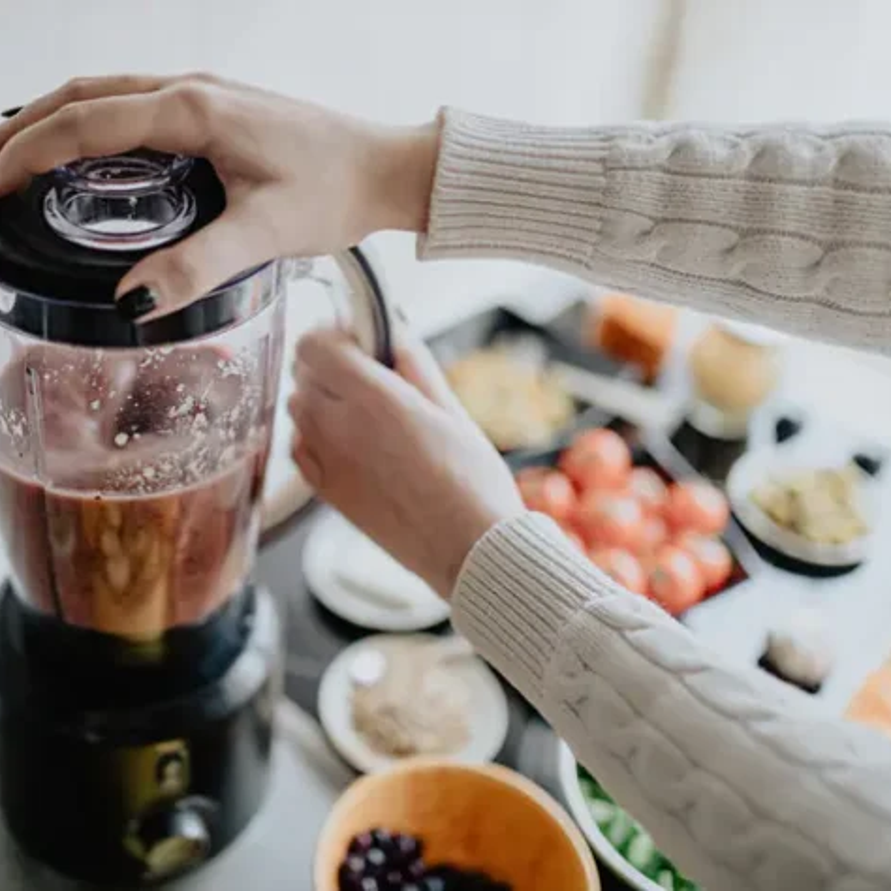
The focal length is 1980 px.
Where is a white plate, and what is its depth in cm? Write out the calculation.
Location: (373, 760)
Edges: (320, 703), (508, 715)
Apparent size = sqrt((508 - 320)^2 + (715 - 703)^2) = 188 px
Real size: about 11.3 cm
Distance = focal length * real size / apparent size = 1980 * 11.3 / 188 = 119.0 cm
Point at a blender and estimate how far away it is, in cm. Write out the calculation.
Location: (123, 506)
Edges: (106, 162), (145, 878)
Apparent size = sqrt((145 - 106)^2 + (878 - 162)^2) = 717 px
Real size: about 36.2 cm
Distance = focal length * real size / apparent size = 1980 * 36.2 / 717 = 100.0 cm
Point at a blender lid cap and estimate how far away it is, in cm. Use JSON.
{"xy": [79, 245], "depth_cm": 88.8}
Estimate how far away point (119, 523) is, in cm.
98.4
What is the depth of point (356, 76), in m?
1.267
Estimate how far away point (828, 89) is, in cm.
147.1
